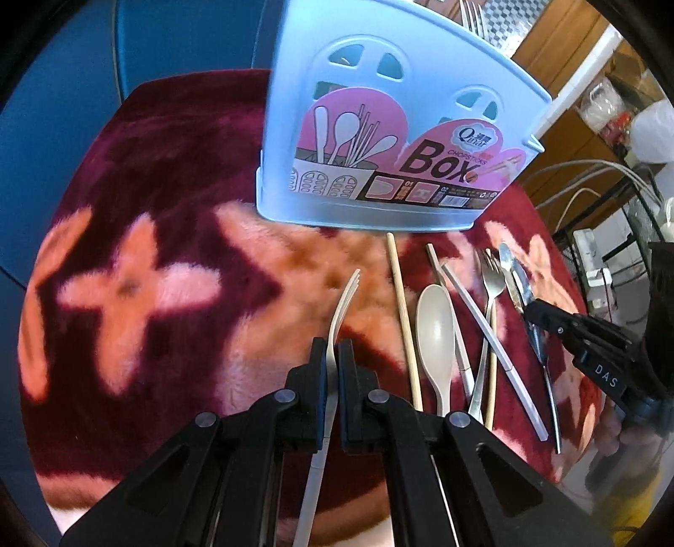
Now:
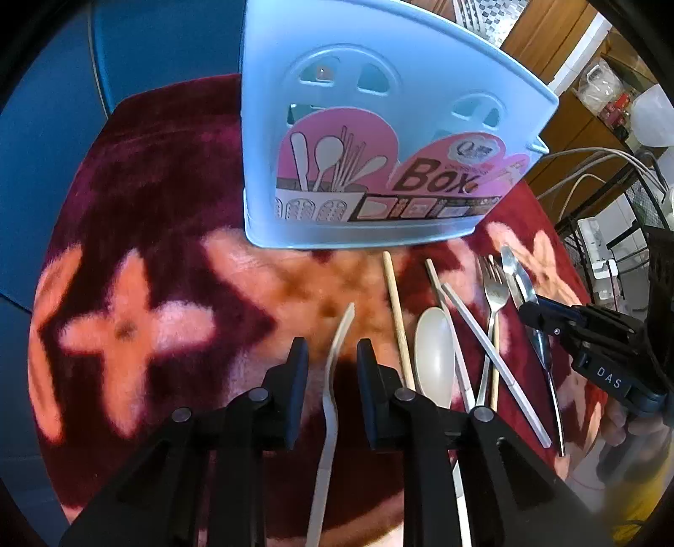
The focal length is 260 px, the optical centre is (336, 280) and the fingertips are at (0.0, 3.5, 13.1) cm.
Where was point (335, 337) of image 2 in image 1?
[339, 306]
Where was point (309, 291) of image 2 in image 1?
[315, 262]
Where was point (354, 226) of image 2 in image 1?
[361, 205]
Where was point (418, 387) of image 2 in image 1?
[418, 361]
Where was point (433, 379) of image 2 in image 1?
[434, 354]
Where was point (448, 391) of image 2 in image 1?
[448, 370]
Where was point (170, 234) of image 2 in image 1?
[183, 203]
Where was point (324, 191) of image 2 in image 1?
[338, 165]
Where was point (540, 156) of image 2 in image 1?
[536, 157]
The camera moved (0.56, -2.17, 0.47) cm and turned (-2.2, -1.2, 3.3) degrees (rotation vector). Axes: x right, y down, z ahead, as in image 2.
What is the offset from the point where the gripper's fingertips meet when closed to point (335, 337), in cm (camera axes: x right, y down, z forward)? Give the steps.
Match in image 1: (339, 306)
Lens distortion: small
Without the rotation = (339, 306) rotated by (2.2, 1.2, -3.3) degrees = (346, 296)
Parallax in y = 296 - 337 = -41 px
Pixels from centre = 296 - 280 = 16 px
Depth = (focal length · move down - pixels from centre · move ahead) / parallax = (260 · (-2.17) - 16 · 0.47) / (-41) = (-564.2 - 7.52) / (-41) = -571.72 / (-41) = 13.9 cm
Right of the camera = (x - centre x) · depth / focal length = (335 - 336) · 13.9 / 260 = -0.1 cm
Down from the camera = (y - centre y) · depth / focal length = (337 - 280) · 13.9 / 260 = 3.0 cm
Offset = (right, down, depth) - fingertips = (-0.1, 3.0, 13.9) - (0.0, 3.5, 13.1) = (-0.1, -0.5, 0.8) cm
If I closed now, would that point be between the fingertips? maybe
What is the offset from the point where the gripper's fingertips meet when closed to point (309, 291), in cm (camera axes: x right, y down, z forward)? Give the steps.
Match in image 1: (315, 262)
Lens distortion: small
Without the rotation = (315, 262) rotated by (2.2, 1.2, -3.3) degrees = (319, 253)
Parallax in y = 253 - 291 = -38 px
Pixels from centre = 253 - 280 = -27 px
Depth = (focal length · move down - pixels from centre · move ahead) / parallax = (260 · (-2.17) - (-27) · 0.47) / (-38) = (-564.2 - (-12.69)) / (-38) = -551.51 / (-38) = 14.5 cm
Right of the camera = (x - centre x) · depth / focal length = (309 - 336) · 14.5 / 260 = -1.5 cm
Down from the camera = (y - centre y) · depth / focal length = (291 - 280) · 14.5 / 260 = 0.6 cm
Offset = (right, down, depth) - fingertips = (-1.5, 0.6, 14.5) - (0.0, 3.5, 13.1) = (-1.5, -2.9, 1.4) cm
If I closed now, would that point be between the fingertips? no
